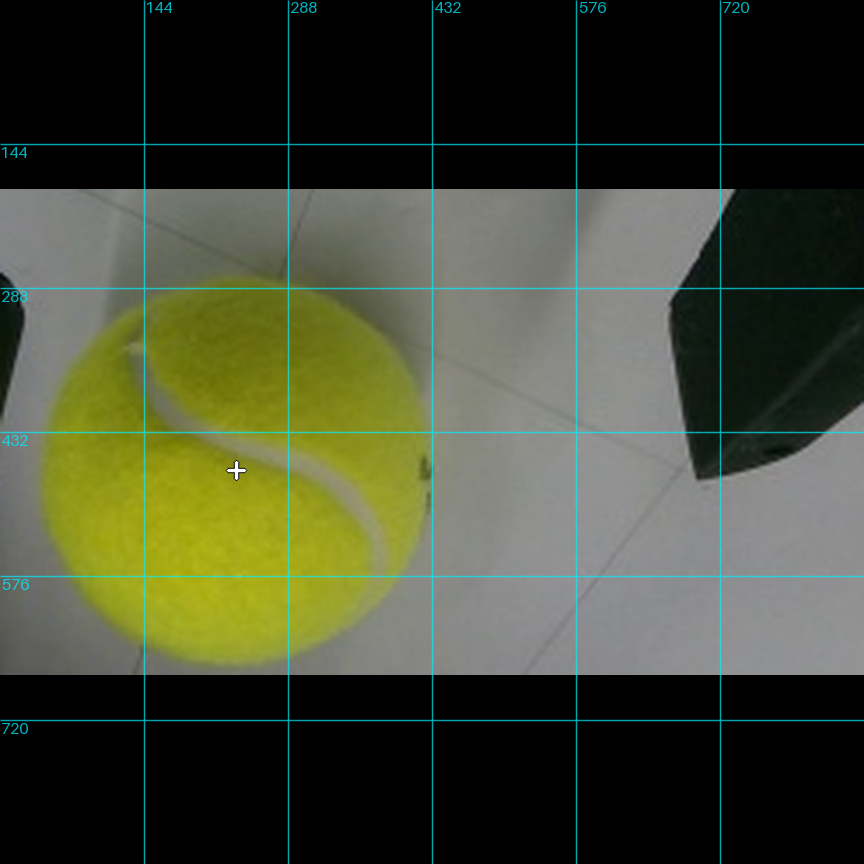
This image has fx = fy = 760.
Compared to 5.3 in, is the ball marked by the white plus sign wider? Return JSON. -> {"estimate": false}
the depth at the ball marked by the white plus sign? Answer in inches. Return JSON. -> {"estimate_in": 4.2}
